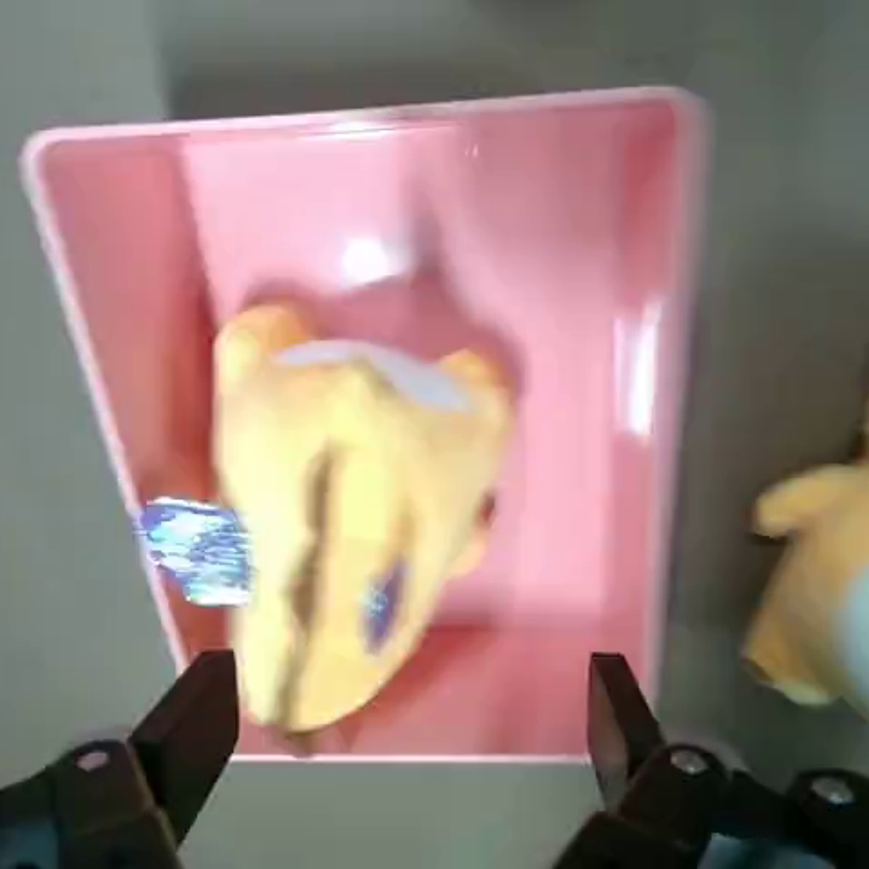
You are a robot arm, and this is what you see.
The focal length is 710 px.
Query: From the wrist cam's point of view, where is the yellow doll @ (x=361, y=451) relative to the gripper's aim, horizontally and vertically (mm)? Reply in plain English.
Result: Just 31 mm left and 31 mm up.
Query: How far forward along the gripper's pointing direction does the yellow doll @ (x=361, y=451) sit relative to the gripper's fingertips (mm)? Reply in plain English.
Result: The yellow doll @ (x=361, y=451): 131 mm.
